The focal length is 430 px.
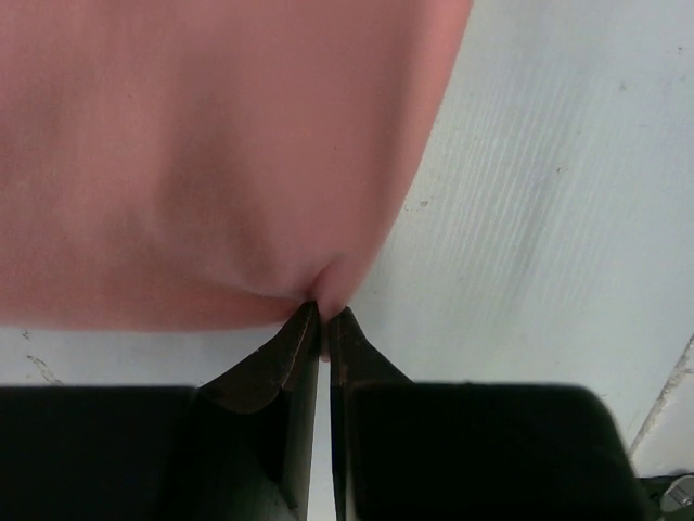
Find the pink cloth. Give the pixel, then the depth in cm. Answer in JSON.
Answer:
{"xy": [206, 152], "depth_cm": 12.3}

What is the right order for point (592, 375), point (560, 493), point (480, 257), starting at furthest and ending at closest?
point (592, 375) → point (480, 257) → point (560, 493)

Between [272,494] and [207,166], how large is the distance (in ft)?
0.298

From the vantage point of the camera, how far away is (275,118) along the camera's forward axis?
0.407 ft

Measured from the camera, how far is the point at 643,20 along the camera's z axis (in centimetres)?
14.2

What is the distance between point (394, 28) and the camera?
0.120 m

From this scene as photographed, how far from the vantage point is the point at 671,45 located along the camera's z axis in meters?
0.149

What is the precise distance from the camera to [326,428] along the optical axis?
175 mm

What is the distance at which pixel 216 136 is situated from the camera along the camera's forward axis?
12.3 centimetres

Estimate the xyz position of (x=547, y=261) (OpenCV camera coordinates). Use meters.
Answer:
(0.083, -0.003, 0.172)

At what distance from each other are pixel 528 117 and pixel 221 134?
10.3 centimetres

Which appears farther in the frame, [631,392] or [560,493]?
[631,392]

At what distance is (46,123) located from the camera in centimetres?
11.2

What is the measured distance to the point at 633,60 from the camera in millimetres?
147

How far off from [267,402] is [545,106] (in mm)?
137

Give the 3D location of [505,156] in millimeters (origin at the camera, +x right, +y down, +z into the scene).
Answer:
(58, -39, 149)

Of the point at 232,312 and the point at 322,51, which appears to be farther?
the point at 232,312

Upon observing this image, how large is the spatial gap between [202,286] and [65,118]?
59 mm
